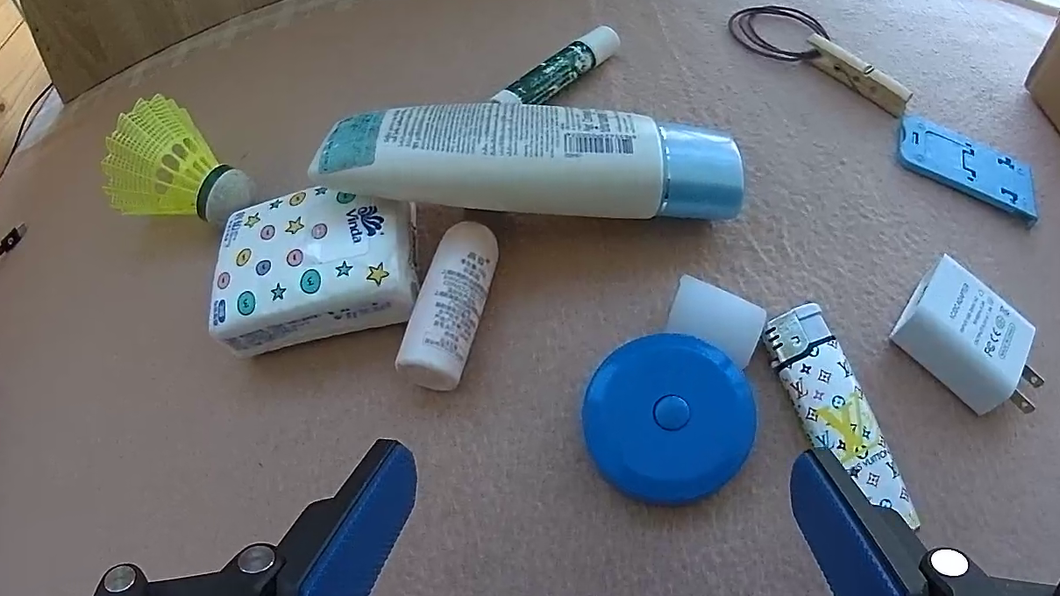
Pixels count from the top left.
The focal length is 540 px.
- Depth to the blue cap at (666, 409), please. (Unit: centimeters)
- 14.6 cm
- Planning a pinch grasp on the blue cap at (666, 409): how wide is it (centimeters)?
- 4.9 cm
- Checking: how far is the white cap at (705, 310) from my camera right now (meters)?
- 0.163 m
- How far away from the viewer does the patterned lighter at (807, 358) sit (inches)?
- 6.2 in
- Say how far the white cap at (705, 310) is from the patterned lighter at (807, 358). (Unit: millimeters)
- 35 mm
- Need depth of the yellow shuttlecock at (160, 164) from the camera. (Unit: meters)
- 0.167 m
